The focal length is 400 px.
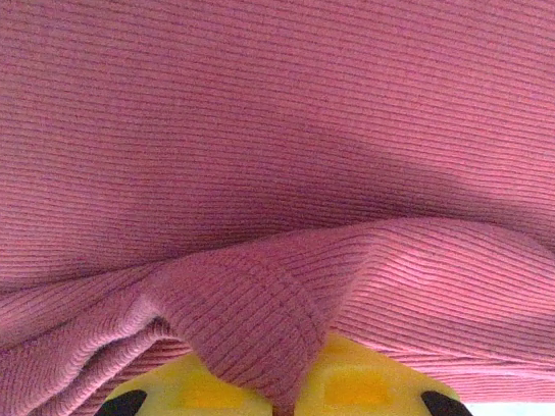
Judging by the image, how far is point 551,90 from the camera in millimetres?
94

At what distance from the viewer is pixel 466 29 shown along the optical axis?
85mm

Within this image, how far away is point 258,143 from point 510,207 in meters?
0.069

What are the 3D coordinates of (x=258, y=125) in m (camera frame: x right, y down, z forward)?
(-0.004, -0.018, 0.090)

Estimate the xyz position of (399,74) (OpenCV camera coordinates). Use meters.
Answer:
(0.027, -0.030, 0.088)

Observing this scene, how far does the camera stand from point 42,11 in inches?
2.93

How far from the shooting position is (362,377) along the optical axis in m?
0.071

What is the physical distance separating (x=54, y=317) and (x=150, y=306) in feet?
0.105

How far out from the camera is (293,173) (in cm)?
9.6

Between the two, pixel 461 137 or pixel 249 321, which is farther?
pixel 461 137

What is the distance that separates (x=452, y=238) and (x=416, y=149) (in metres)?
0.023

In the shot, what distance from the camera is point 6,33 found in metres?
0.075

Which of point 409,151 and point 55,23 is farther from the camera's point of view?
point 409,151

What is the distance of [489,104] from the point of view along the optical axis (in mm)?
94

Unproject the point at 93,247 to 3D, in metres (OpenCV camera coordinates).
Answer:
(-0.044, 0.009, 0.096)

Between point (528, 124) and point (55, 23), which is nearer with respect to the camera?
point (55, 23)

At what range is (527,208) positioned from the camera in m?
0.106

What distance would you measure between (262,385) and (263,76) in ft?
0.198

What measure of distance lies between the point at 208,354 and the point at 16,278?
5.7 centimetres

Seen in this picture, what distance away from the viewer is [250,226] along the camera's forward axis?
0.332ft
